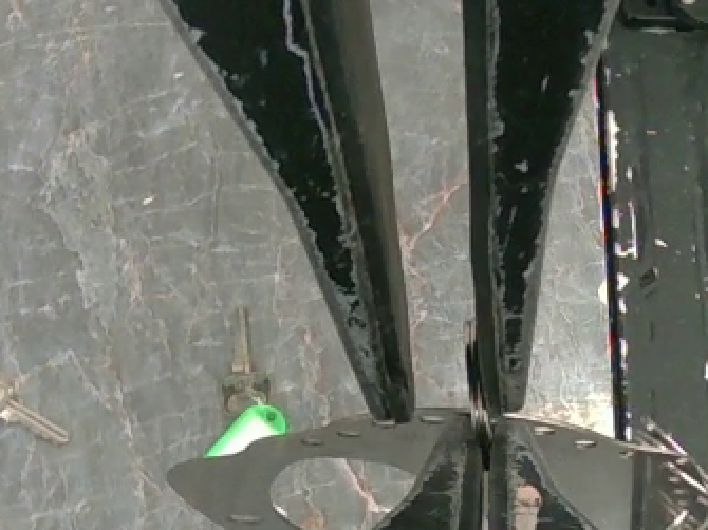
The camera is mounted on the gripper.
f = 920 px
Q: Find the depth of the point at (214, 271). Report lengths in cm.
A: 45.3
Q: Quick check: how far is the point at (237, 53) from the point at (155, 144) (cm)?
A: 40.8
Q: depth check: the point at (685, 55) beyond the point at (237, 53)? Answer yes or no.
A: Yes
Q: depth check: the point at (427, 140) beyond the point at (277, 60)? Answer yes or no.
A: Yes
Q: Please verify whether the lens is less than 100 cm from the point at (155, 144). Answer yes or no.
A: Yes
Q: From where this photo was taken, how far away is the point at (681, 134) (cm)?
A: 45.5
